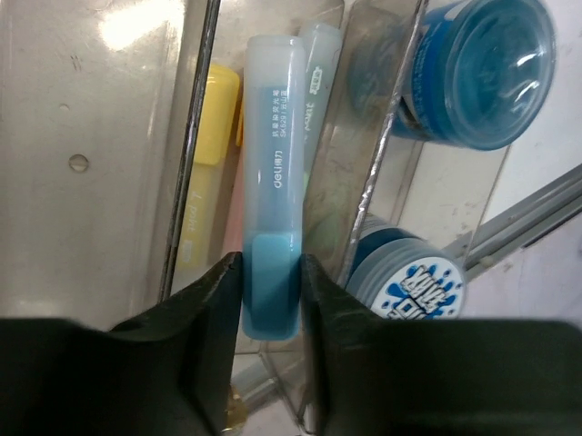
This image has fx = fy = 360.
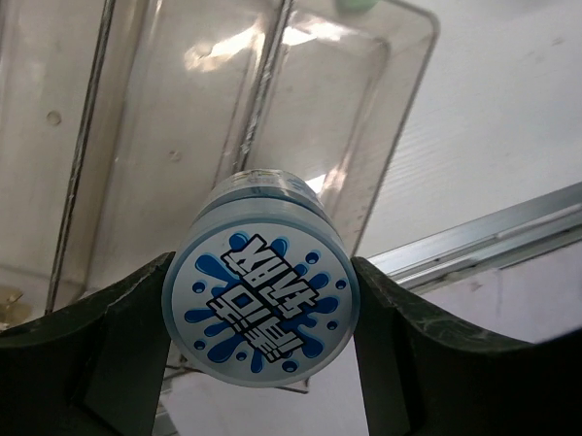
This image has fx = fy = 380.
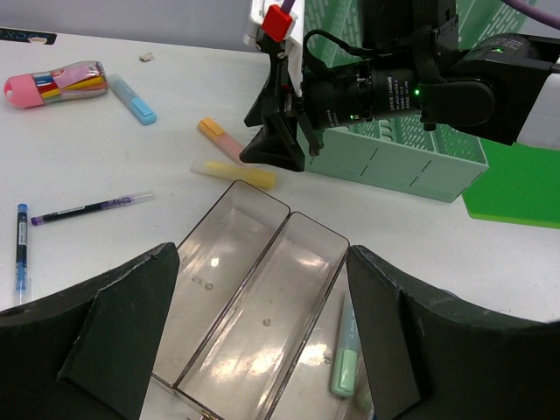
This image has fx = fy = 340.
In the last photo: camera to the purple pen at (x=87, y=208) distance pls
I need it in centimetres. 42.1
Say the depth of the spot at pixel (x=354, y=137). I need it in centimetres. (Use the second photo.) 26.3
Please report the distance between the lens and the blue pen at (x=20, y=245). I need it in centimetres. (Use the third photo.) 37.8
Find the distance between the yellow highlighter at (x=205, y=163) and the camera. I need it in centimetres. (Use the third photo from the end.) 16.9
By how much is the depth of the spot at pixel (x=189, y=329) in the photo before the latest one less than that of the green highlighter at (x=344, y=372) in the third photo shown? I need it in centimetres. 23.8
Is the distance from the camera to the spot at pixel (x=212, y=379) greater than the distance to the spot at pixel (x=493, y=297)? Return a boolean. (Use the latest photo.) false
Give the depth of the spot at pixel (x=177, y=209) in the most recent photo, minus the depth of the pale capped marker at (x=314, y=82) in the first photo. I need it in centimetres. 26.6
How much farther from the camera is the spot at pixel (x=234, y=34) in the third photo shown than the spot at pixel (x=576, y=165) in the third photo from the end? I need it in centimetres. 35.8
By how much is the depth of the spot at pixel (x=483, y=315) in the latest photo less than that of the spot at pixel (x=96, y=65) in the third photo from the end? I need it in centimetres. 8.2
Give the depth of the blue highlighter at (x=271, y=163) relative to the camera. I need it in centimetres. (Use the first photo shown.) 13.3
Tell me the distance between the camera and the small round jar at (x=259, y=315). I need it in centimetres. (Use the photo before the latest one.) 12.2
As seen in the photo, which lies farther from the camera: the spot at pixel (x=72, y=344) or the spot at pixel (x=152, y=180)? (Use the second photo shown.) spot at pixel (x=152, y=180)
